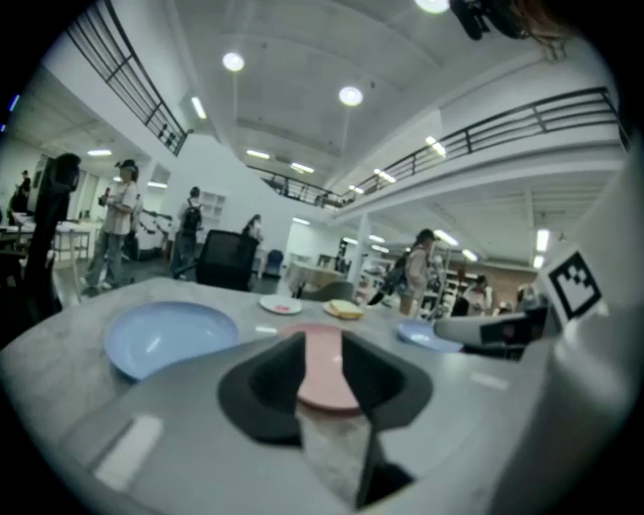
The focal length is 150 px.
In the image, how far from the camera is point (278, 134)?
512.4 cm

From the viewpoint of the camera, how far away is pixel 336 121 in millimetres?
4324

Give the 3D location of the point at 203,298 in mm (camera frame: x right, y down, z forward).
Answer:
(-367, 121, 388)

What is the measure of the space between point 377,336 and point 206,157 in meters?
5.021

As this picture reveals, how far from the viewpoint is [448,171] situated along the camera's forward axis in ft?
5.528

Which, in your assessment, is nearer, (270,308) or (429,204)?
(270,308)

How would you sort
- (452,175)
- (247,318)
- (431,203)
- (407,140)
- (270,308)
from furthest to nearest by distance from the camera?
(407,140)
(431,203)
(452,175)
(270,308)
(247,318)

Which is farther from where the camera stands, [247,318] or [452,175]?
[452,175]

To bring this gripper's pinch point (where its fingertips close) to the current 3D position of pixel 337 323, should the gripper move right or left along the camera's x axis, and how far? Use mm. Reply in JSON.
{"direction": "right", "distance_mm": 39}

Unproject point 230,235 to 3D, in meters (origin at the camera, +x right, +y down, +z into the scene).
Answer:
(-0.823, -0.208, 1.223)

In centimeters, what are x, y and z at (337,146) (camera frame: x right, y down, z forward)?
(62.7, -492.6, 569.2)

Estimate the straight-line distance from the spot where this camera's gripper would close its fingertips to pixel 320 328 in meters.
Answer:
0.295

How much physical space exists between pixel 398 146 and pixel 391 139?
564 mm

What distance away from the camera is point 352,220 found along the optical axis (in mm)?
4922

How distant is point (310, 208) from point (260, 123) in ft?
13.857

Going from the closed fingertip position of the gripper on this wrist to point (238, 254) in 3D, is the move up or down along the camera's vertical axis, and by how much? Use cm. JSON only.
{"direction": "up", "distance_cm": 8.9}

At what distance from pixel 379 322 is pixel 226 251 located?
1.260 metres

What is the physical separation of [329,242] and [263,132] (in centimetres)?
581.3

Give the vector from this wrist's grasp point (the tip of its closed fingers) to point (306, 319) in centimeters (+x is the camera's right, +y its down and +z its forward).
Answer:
(-6.0, 13.6, 34.4)

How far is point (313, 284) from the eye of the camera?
1.974 m

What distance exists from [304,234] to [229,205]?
345.0 centimetres

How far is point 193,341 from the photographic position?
211 mm

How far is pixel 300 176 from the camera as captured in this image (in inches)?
298.72

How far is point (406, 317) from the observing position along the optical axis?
0.659 m

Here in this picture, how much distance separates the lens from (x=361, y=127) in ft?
14.367

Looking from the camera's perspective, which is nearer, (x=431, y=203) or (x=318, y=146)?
(x=431, y=203)

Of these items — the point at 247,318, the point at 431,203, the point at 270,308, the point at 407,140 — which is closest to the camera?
the point at 247,318
